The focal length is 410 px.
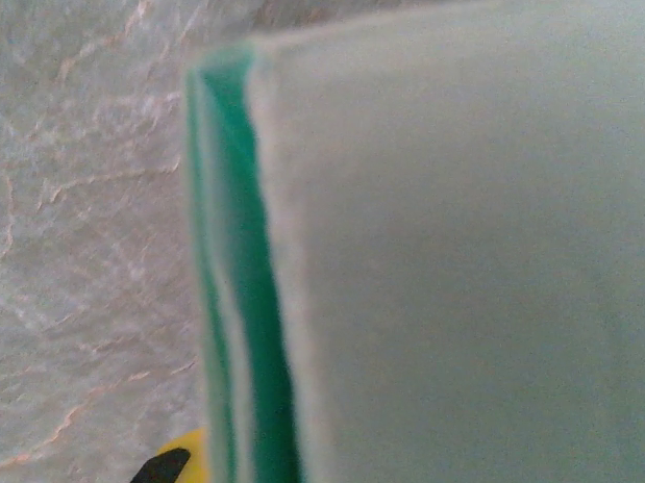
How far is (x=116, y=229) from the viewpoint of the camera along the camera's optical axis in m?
0.16

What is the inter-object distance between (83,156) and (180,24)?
0.06 meters

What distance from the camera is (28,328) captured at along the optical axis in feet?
0.62

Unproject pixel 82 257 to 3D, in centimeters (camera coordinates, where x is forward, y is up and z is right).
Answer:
(16.8, -0.7, -10.0)

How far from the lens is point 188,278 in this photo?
177mm

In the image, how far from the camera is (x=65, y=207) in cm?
15.5

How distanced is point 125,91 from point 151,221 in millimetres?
50

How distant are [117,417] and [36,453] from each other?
67 millimetres

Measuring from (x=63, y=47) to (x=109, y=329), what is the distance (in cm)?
12.4

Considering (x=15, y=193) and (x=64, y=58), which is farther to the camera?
(x=15, y=193)

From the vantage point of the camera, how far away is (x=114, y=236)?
163 mm

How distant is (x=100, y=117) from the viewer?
0.447ft

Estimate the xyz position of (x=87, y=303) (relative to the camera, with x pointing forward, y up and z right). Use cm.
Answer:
(18.2, -2.8, -10.6)

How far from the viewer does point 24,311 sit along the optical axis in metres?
0.18

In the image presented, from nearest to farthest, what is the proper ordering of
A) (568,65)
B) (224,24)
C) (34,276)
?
(568,65) < (224,24) < (34,276)

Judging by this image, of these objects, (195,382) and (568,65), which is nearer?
(568,65)

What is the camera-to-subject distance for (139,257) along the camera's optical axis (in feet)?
0.56

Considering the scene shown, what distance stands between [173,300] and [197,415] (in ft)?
0.29

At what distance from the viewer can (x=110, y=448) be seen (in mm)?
248

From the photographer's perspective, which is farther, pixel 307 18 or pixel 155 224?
pixel 155 224

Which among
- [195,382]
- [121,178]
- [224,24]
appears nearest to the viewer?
[224,24]

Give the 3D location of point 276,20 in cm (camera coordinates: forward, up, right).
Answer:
(12.3, 6.7, -1.4)

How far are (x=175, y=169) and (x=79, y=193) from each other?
3.9 centimetres
